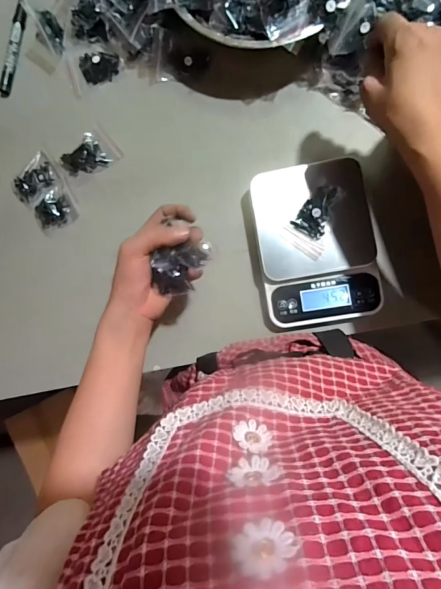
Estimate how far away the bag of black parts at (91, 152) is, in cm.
48.9
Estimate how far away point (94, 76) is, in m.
0.488
